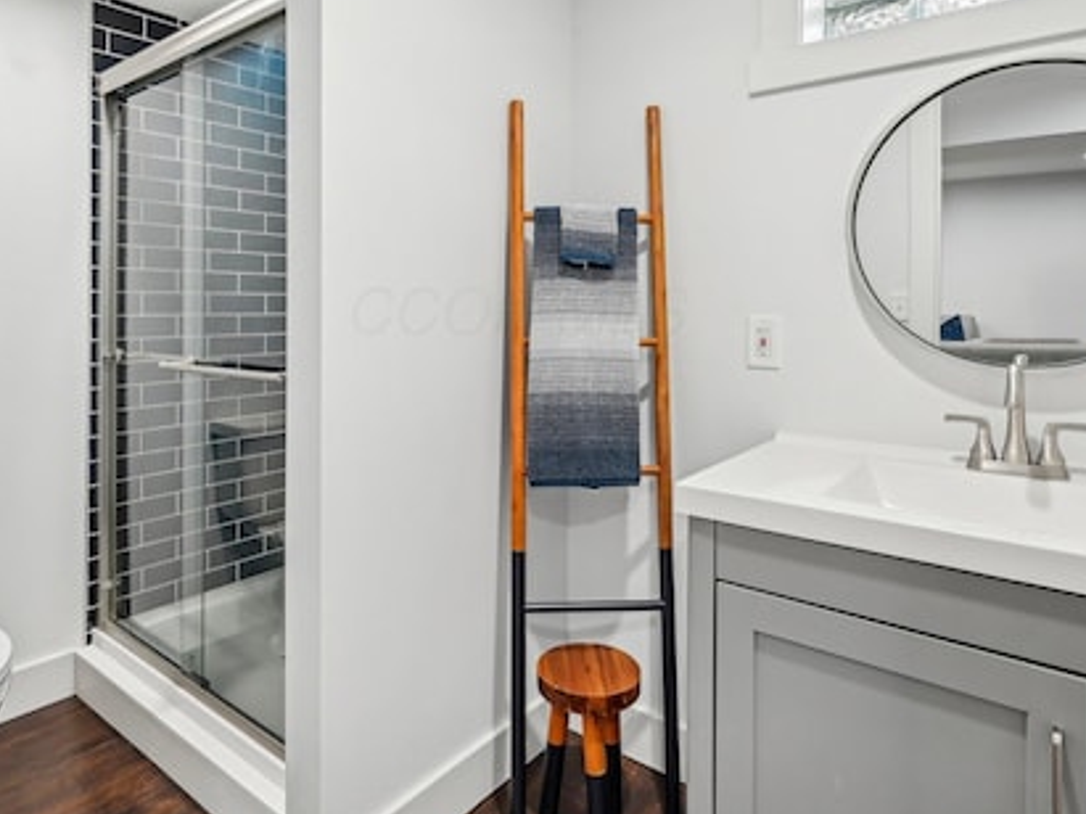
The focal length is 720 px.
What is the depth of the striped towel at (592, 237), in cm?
174.5
